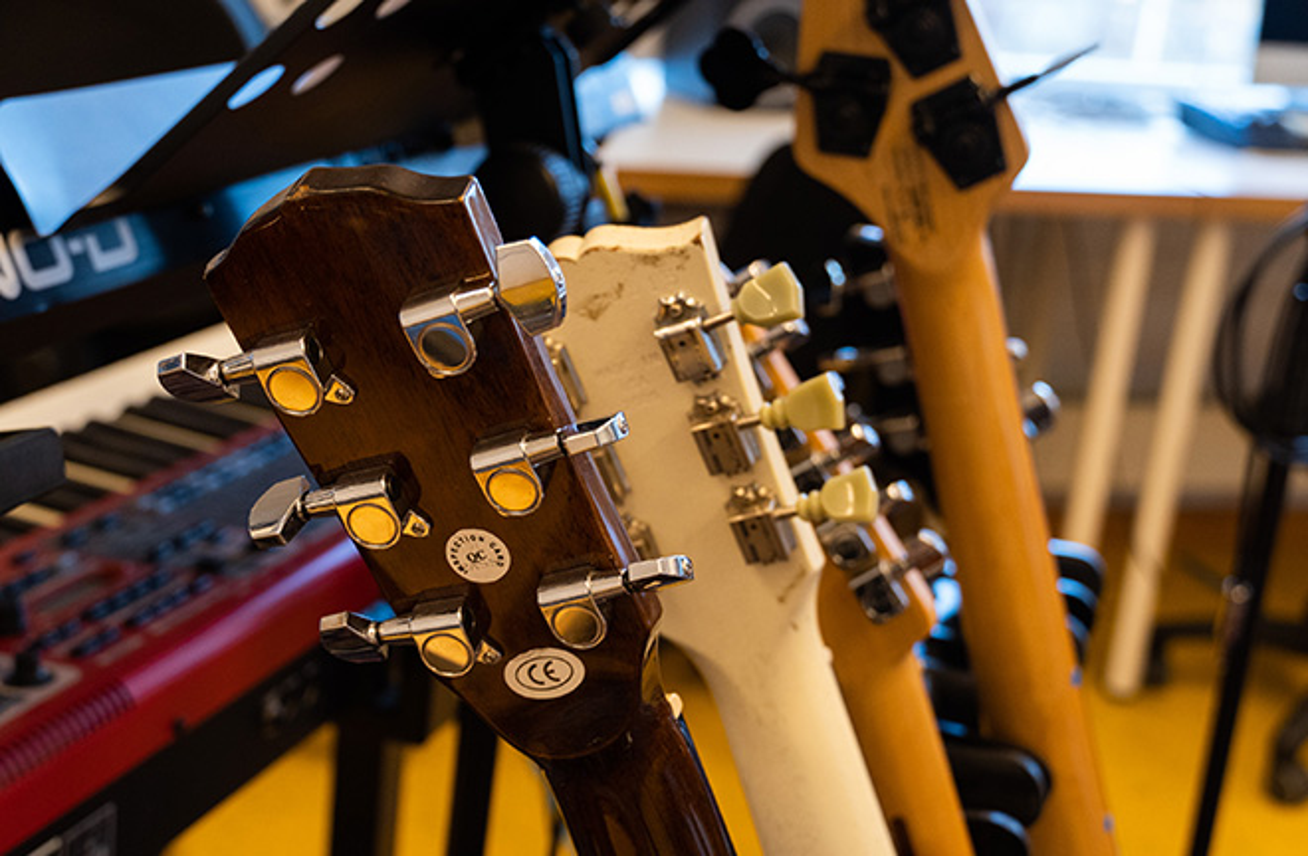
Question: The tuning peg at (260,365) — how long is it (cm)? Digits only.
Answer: 5.7

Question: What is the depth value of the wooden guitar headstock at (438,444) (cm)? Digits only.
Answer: 55.1

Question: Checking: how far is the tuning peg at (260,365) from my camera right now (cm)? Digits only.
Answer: 51.8

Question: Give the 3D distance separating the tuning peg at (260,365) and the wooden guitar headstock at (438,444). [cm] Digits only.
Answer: 6.3

